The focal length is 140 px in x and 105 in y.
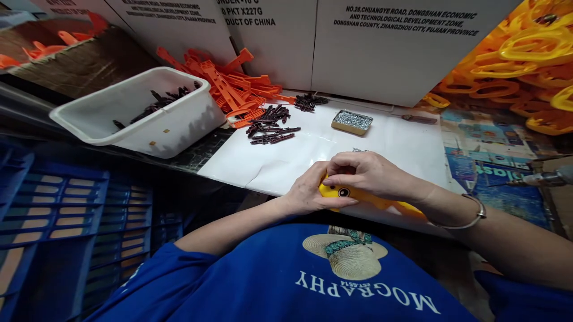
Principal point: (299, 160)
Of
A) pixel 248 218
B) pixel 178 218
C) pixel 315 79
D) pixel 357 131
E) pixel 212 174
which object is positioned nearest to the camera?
pixel 248 218

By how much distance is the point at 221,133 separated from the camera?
371 mm

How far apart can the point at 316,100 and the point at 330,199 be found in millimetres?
368

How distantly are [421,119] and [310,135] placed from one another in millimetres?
306

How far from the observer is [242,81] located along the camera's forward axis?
35.2 centimetres

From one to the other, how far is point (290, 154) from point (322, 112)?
200 millimetres

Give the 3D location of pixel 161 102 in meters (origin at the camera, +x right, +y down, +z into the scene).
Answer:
(-0.333, -0.186, 0.340)

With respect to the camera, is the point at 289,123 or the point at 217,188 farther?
the point at 217,188

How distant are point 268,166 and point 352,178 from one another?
19.3 cm

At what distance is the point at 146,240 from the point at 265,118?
591 mm

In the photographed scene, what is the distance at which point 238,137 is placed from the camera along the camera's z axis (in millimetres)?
361

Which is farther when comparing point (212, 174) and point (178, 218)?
point (178, 218)

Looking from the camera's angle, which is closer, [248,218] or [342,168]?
[342,168]

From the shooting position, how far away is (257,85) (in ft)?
1.296

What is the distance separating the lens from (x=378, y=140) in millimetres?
355

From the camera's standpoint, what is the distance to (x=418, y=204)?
0.525ft

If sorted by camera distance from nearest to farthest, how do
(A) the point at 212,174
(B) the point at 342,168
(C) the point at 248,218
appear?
1. (B) the point at 342,168
2. (C) the point at 248,218
3. (A) the point at 212,174

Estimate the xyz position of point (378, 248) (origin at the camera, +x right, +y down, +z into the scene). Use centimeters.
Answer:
(11.5, 16.9, 20.6)

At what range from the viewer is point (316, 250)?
7.46 inches

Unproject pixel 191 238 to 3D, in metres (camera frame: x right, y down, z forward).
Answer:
(-0.183, 0.175, 0.239)

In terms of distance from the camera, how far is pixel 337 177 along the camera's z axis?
20.6 cm

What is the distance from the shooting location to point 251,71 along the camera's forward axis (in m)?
0.414

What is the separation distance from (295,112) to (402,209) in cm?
39.1
